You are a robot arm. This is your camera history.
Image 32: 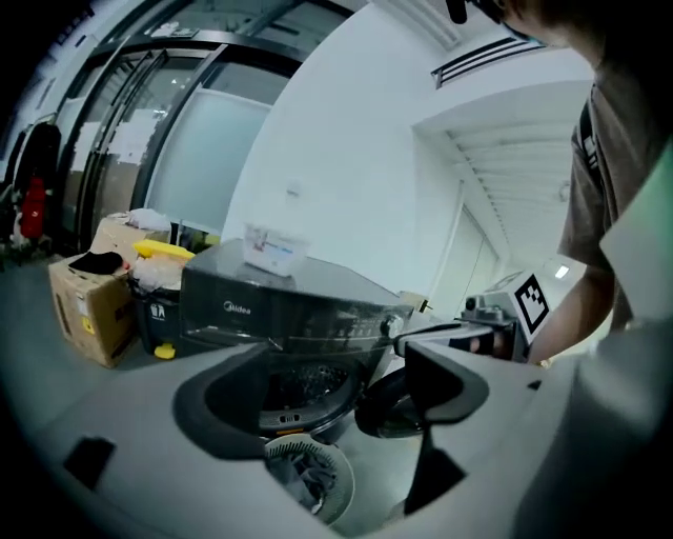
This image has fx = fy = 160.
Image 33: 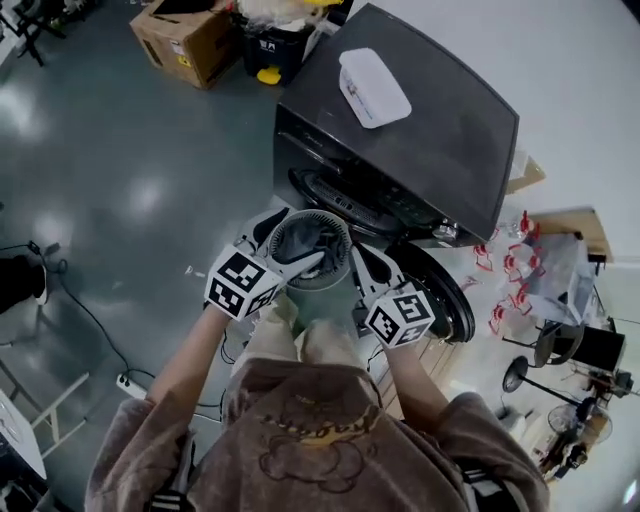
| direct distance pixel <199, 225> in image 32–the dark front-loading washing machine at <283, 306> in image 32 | 139.5 cm |
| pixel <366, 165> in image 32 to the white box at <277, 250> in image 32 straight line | 120.6 cm |
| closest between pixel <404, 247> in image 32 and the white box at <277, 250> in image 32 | The white box at <277, 250> in image 32 |
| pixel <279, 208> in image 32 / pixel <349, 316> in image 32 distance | 93.7 cm |
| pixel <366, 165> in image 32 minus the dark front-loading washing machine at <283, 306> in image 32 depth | 86.7 cm |
